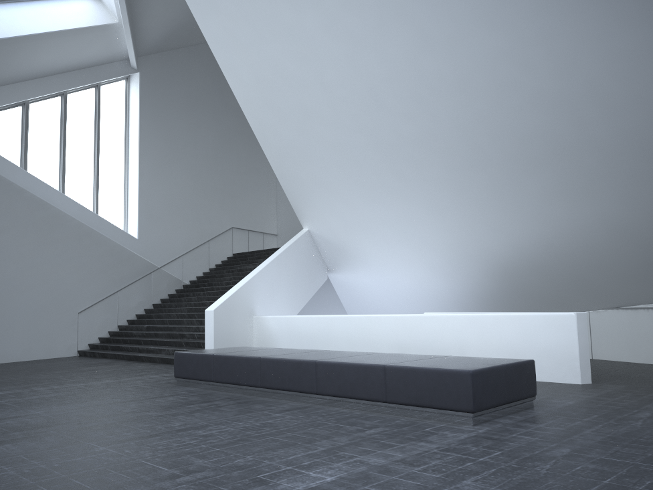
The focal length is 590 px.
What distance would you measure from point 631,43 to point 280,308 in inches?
428

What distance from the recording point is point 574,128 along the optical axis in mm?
9565

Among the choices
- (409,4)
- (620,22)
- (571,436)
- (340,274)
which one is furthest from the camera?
(340,274)

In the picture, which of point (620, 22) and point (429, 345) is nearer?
point (620, 22)

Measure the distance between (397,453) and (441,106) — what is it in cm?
744

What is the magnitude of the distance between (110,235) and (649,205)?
606 inches

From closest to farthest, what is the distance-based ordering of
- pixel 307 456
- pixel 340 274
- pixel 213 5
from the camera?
pixel 307 456 → pixel 213 5 → pixel 340 274

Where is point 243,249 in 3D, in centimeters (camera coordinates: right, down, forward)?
(-355, 19, 2527)

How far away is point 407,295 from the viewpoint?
18048 millimetres

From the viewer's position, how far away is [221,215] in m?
24.2

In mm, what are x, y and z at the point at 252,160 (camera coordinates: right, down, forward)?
(-3285, -3731, 26347)

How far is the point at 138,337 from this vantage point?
1746cm

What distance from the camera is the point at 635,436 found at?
5.53 meters

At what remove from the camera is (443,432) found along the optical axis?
5872 millimetres

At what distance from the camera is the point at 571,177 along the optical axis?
10.4 meters

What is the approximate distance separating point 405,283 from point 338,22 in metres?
8.71

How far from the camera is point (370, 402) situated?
7.10 m

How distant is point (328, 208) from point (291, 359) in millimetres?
8982

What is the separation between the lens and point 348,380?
735cm

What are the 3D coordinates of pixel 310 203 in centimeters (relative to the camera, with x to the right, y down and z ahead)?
(-47, -119, 1716)

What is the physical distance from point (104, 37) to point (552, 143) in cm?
1376

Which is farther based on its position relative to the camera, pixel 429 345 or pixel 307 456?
pixel 429 345

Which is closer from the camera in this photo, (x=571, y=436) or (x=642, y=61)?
(x=571, y=436)
